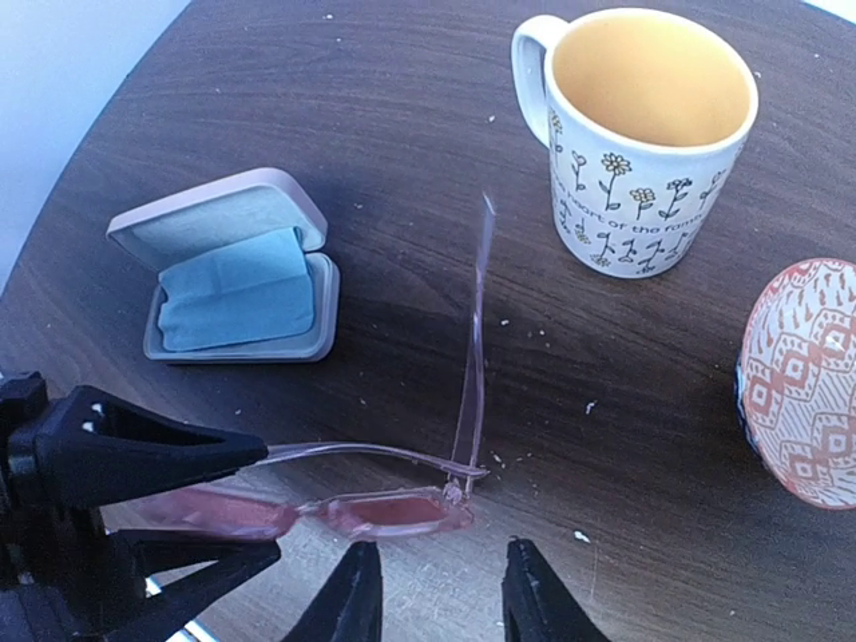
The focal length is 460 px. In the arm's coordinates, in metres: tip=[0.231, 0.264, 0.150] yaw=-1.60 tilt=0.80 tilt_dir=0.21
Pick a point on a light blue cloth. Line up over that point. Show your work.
Light blue cloth: at (242, 293)
Going straight down, the gripper lands at: (507, 513)
Offset right in the image ≈ -0.168 m
Offset up in the image ≈ 0.138 m
Image right, in the arm's axes = (cos(yaw), sin(yaw)) = (cos(-1.60), sin(-1.60)) = (-0.029, -1.000)
Image up, in the arm's axes = (-sin(yaw), cos(yaw)) = (1.000, -0.029)
Move = offset right * image right + offset up * image up = -0.168 * (-0.029, -1.000) + 0.138 * (1.000, -0.029) = (0.143, 0.164) m
Goal = tip + move = (0.231, 0.264) + (0.143, 0.164) = (0.374, 0.428) m
Length of the move = sqrt(0.143^2 + 0.164^2) = 0.218 m
Lined up already (within 0.02 m)? 0.218 >= 0.02, so no
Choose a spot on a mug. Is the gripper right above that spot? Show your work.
Mug: at (639, 100)
Going straight down, the gripper lands at: (507, 513)
Offset right in the image ≈ 0.091 m
Offset up in the image ≈ 0.188 m
Image right, in the arm's axes = (cos(yaw), sin(yaw)) = (cos(-1.60), sin(-1.60)) = (-0.029, -1.000)
Image up, in the arm's axes = (-sin(yaw), cos(yaw)) = (1.000, -0.029)
Move = offset right * image right + offset up * image up = 0.091 * (-0.029, -1.000) + 0.188 * (1.000, -0.029) = (0.185, -0.096) m
Goal = tip + move = (0.231, 0.264) + (0.185, -0.096) = (0.416, 0.168) m
Length of the move = sqrt(0.185^2 + (-0.096)^2) = 0.208 m
Lined up (within 0.02 m)? 0.208 >= 0.02, so no
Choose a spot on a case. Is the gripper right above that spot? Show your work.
Case: at (170, 230)
Going straight down, the gripper lands at: (507, 513)
Offset right in the image ≈ -0.207 m
Offset up in the image ≈ 0.172 m
Image right, in the arm's axes = (cos(yaw), sin(yaw)) = (cos(-1.60), sin(-1.60)) = (-0.029, -1.000)
Image up, in the arm's axes = (-sin(yaw), cos(yaw)) = (1.000, -0.029)
Move = offset right * image right + offset up * image up = -0.207 * (-0.029, -1.000) + 0.172 * (1.000, -0.029) = (0.178, 0.202) m
Goal = tip + move = (0.231, 0.264) + (0.178, 0.202) = (0.409, 0.466) m
Length of the move = sqrt(0.178^2 + 0.202^2) = 0.269 m
Lined up (within 0.02 m)? 0.269 >= 0.02, so no
